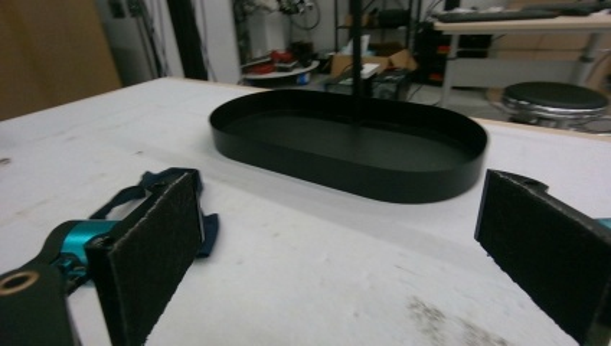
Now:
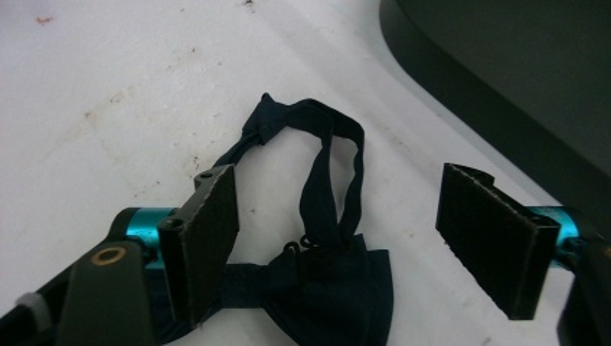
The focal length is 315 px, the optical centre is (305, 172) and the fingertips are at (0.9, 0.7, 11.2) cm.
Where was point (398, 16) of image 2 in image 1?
[228, 137]
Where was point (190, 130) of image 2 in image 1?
[97, 203]
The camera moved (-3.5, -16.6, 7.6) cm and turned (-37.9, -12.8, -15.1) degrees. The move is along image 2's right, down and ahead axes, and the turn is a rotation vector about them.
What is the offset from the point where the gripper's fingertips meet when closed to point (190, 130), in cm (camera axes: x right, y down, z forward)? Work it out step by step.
Match in image 1: (97, 203)
Lens distortion: small
With the camera's turn undone = (97, 203) rotated by (37.9, 12.8, 15.1) degrees = (183, -72)
Disparity in y = -72 − 130 = -202 px
Pixels from centre = -72 − 172 = -244 px
Depth = (focal length × move down − pixels from centre × move ahead) ÷ disparity = (315 × (-16.6) − (-244) × 7.6) ÷ (-202) = (-5229 − (-1854.4)) ÷ (-202) = -3374.6 ÷ (-202) = 16.7 cm
Right of the camera = (x − centre x) × depth ÷ focal length = (190 − 305) × 16.7 ÷ 315 = -6.1 cm
Down from the camera = (y − centre y) × depth ÷ focal length = (130 − 172) × 16.7 ÷ 315 = -2.2 cm
Offset = (right, down, depth) − fingertips = (-6.1, -2.2, 16.7) − (0.9, 0.7, 11.2) = (-7.0, -2.9, 5.5) cm
Is that point where the fingertips would close? no
